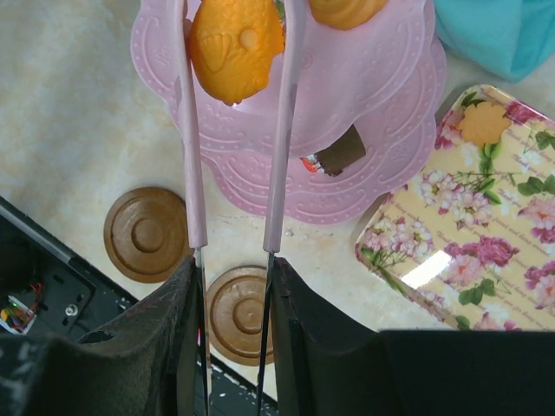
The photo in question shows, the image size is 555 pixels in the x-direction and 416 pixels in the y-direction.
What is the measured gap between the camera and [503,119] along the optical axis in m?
0.37

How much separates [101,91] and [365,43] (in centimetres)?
34.5

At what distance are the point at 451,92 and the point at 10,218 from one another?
0.52 meters

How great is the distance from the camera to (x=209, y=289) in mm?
409

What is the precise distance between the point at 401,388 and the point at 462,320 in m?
0.41

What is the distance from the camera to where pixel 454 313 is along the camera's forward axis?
39.2cm

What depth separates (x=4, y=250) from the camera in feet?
1.29

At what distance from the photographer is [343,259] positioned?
0.40m

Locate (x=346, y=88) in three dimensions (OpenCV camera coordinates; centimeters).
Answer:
(3.6, -6.3, 20.2)

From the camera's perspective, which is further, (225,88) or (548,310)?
(548,310)

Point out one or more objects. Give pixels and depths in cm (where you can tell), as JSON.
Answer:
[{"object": "orange cake", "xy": [233, 38], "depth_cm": 12.4}, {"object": "brown cake", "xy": [338, 152]}]

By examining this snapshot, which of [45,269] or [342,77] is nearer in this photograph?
[342,77]

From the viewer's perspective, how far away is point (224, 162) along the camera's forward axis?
0.40 m

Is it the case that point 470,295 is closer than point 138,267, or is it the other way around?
point 470,295

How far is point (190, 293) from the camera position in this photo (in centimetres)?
10.2

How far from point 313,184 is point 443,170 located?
0.13 meters

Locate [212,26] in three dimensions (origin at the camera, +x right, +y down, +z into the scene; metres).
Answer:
(-0.022, -0.060, 0.123)

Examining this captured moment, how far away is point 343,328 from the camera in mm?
78
